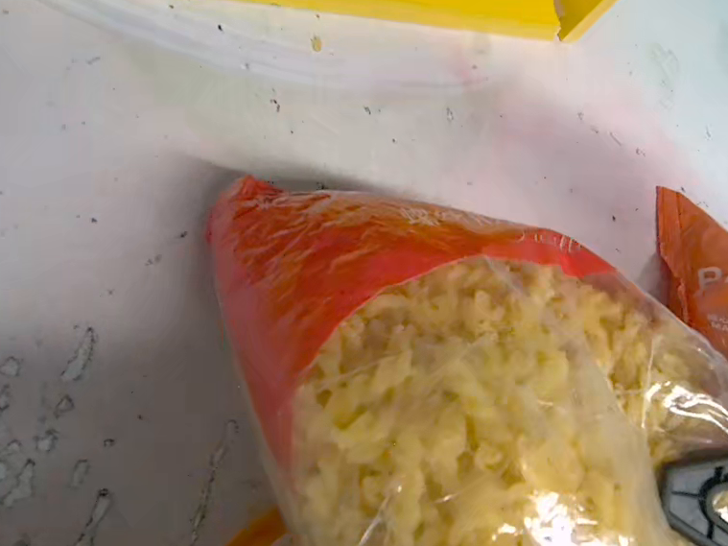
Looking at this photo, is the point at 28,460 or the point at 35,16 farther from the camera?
the point at 35,16

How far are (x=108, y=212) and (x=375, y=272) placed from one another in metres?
0.12

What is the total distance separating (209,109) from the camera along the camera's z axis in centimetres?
26.3

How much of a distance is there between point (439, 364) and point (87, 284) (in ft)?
0.42

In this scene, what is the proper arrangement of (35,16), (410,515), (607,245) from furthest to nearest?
(607,245), (35,16), (410,515)

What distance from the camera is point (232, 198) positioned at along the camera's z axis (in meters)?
0.23

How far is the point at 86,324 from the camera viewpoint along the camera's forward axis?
214 mm

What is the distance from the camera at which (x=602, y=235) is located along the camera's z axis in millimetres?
354

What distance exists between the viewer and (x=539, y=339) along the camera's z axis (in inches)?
5.40

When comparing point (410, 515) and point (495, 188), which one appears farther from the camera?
point (495, 188)

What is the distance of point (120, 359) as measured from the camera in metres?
0.21

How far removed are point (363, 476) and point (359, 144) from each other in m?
0.19

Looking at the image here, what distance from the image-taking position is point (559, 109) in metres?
0.38

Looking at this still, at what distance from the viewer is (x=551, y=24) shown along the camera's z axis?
0.39 meters

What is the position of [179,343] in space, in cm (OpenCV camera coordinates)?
(-5.4, 2.2, 22.3)

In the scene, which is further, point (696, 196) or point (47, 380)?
point (696, 196)

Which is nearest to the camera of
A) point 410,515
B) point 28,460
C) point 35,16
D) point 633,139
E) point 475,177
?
point 410,515

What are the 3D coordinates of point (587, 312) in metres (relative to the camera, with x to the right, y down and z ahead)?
(0.053, 0.009, 0.148)

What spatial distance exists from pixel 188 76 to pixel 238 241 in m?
0.09

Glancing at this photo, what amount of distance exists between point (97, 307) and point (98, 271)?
11mm

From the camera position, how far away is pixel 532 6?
0.38m

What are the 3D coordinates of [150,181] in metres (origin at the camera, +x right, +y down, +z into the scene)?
(-0.065, -0.026, 0.242)

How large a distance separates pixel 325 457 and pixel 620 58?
400mm
